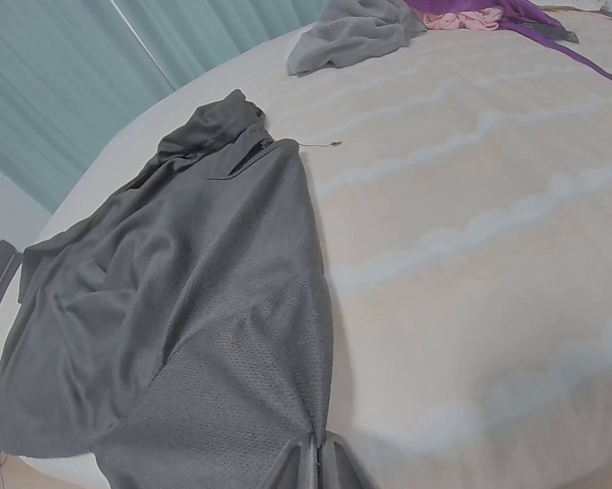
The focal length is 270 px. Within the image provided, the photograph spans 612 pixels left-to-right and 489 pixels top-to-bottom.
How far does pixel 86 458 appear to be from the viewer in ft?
0.376

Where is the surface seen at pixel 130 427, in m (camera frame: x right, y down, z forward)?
(-0.097, 0.093, 0.104)

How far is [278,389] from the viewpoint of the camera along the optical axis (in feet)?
0.306

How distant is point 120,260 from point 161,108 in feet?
3.187

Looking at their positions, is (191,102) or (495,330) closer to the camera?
(495,330)

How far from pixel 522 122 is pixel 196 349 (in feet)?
0.865

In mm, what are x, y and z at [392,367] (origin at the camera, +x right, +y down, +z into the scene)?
(35, 49, 96)

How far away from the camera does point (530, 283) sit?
9.4 centimetres

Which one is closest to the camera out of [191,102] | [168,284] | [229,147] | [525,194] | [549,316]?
[549,316]

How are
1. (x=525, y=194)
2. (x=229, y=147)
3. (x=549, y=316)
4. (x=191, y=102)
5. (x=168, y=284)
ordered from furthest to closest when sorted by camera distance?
(x=191, y=102), (x=229, y=147), (x=168, y=284), (x=525, y=194), (x=549, y=316)

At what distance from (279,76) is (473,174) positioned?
0.413m

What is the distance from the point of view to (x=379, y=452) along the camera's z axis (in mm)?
78

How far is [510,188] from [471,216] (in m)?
0.034

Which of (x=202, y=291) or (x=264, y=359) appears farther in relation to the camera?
(x=202, y=291)

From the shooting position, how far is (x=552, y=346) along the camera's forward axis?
0.246ft

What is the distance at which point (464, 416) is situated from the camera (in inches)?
2.94

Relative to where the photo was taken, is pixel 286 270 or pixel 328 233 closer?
pixel 286 270

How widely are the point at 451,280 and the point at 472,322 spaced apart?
2.2cm

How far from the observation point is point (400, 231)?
0.137 m

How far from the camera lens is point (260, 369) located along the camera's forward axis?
101 millimetres

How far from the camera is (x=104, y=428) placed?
11.7 centimetres

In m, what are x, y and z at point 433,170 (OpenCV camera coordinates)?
(0.079, -0.049, 0.158)

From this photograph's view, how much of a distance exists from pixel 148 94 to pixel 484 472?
1.959 m
